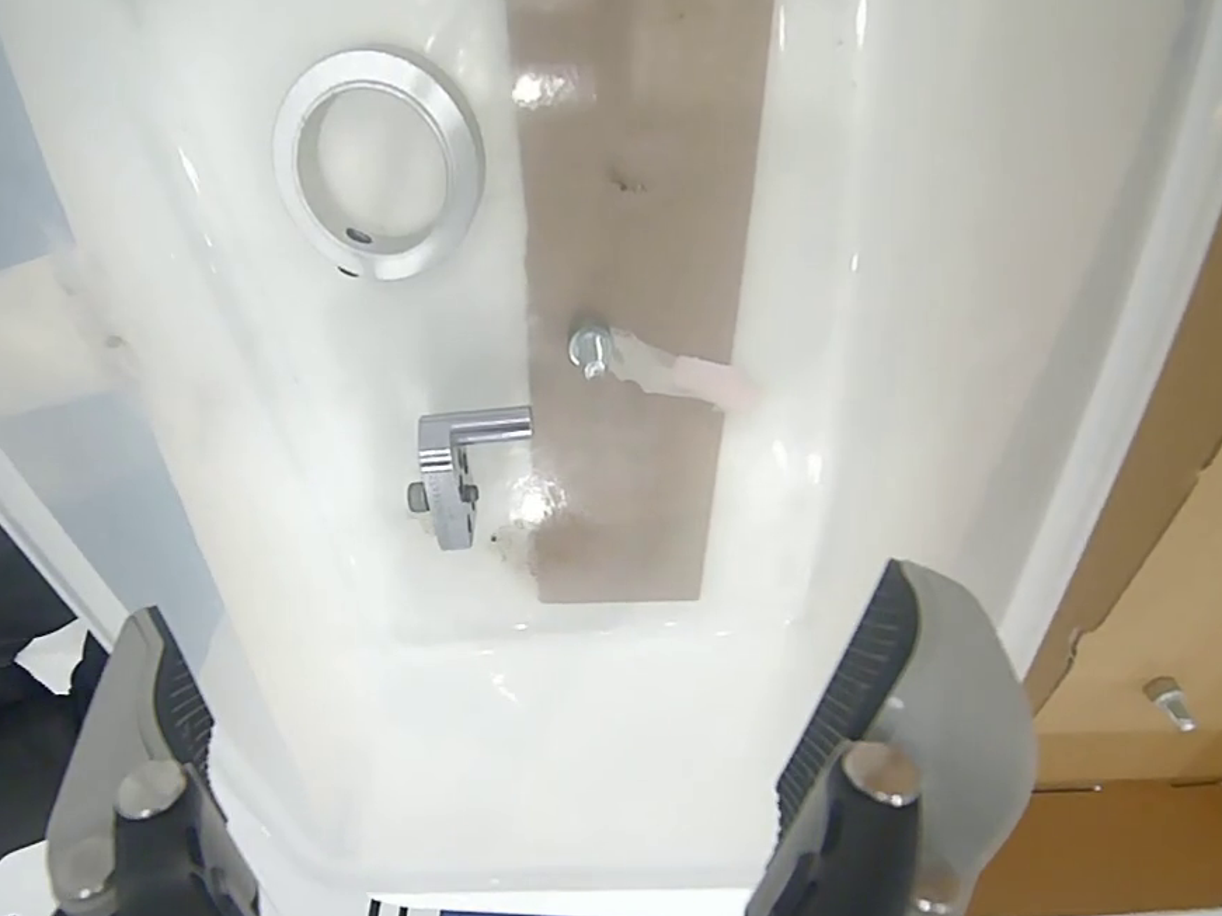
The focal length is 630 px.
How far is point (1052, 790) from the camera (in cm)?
33.1
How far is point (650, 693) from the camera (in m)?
0.303
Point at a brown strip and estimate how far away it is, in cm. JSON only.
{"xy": [636, 138], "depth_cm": 15.8}
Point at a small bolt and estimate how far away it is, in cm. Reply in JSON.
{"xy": [591, 344], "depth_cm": 19.2}
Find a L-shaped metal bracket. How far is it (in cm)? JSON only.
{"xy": [453, 470], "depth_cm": 21.1}
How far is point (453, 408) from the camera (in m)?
0.208
